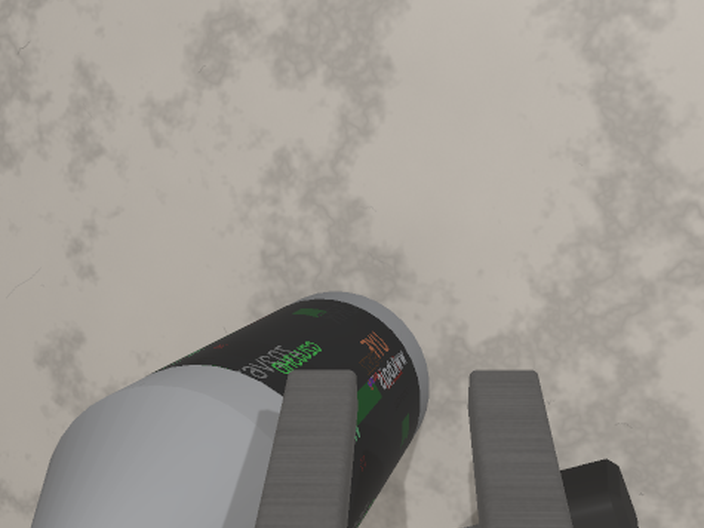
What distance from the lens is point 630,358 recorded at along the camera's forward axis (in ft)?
0.79

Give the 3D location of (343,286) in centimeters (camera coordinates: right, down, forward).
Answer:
(-0.3, 0.8, 26.5)

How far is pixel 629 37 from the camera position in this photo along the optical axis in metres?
0.23

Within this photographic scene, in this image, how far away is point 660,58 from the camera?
8.86 inches

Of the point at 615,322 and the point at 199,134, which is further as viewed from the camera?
the point at 199,134

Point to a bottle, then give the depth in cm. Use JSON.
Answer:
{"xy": [226, 418], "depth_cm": 15.3}

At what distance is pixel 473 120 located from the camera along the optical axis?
0.24 meters

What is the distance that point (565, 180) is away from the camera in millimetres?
238

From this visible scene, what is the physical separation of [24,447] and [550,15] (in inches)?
10.19

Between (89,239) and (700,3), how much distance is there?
8.84 inches

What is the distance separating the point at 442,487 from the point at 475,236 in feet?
0.29

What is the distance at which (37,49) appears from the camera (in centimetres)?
28.8

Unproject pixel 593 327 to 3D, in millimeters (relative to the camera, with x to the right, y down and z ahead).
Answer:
(78, 20, 242)

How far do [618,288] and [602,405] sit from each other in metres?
0.04

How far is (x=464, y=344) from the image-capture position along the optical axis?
10.05 inches

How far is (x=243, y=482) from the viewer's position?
147mm
